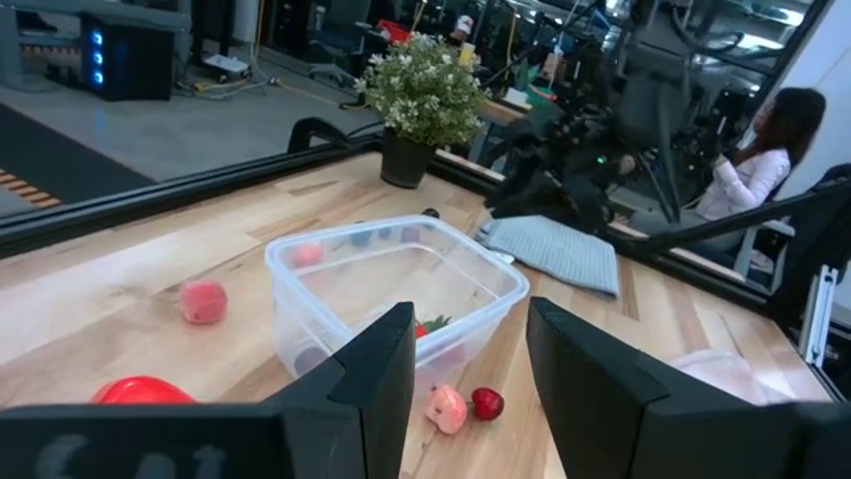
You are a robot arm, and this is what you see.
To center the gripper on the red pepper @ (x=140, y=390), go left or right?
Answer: Left, no doubt.
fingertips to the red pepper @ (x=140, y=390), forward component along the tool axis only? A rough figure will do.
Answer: I'd say 6 centimetres.
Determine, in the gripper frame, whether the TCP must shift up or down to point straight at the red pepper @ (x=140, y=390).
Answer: Shift down.
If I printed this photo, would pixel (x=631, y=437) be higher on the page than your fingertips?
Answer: No.
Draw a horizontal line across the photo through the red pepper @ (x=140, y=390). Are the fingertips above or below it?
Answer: In the photo, the fingertips are above the red pepper @ (x=140, y=390).
